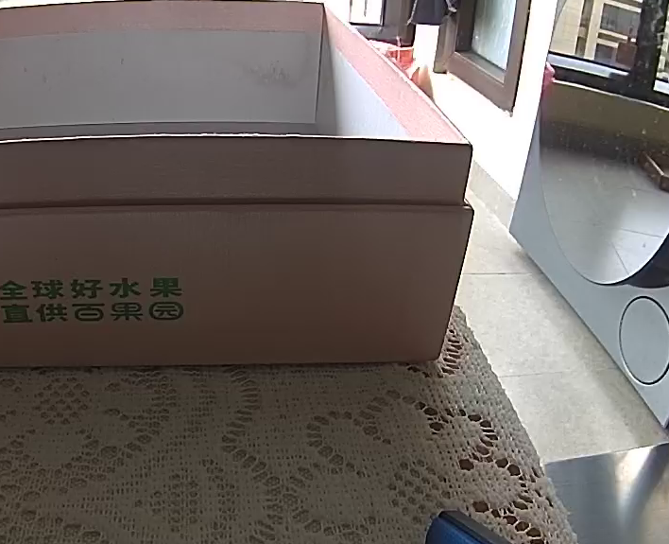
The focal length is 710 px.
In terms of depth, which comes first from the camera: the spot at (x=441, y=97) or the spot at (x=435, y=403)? spot at (x=435, y=403)
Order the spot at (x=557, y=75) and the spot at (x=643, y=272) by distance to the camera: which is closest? spot at (x=643, y=272)
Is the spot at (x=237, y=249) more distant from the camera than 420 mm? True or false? False
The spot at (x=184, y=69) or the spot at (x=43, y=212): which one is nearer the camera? spot at (x=43, y=212)
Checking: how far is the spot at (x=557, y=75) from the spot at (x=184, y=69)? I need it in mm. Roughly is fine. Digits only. 1006
